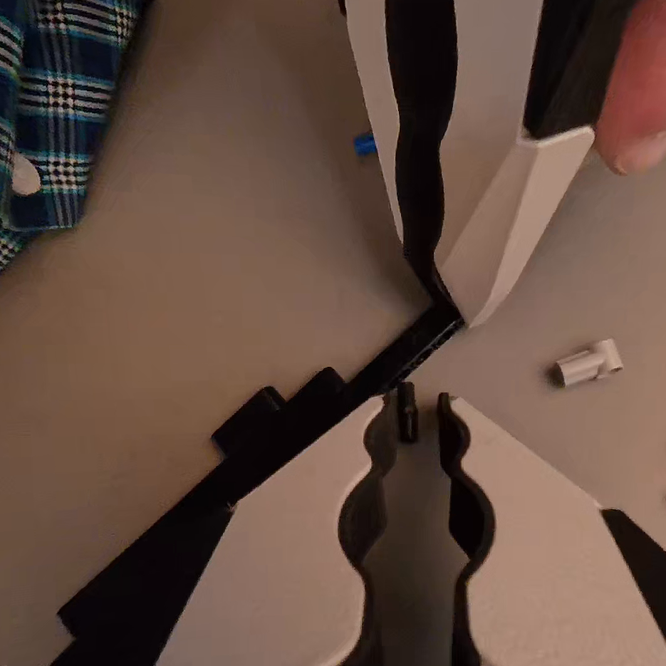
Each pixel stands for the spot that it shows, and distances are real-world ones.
(1) How far apart, point to point, are pixel (189, 231) and pixel (43, 654)?
Solution: Approx. 5.2 in
(2) Depth to pixel (125, 414), please.
Solution: Approx. 7.1 in
(3) Please report the distance between the lens and pixel (219, 436).
Solution: Approx. 6.6 in
(4) depth of pixel (0, 221) relative to pixel (43, 654), how much more
Solution: Approx. 1.3 in
(5) Calculate the distance from pixel (0, 221) to pixel (219, 436).
Solution: Approx. 3.6 in
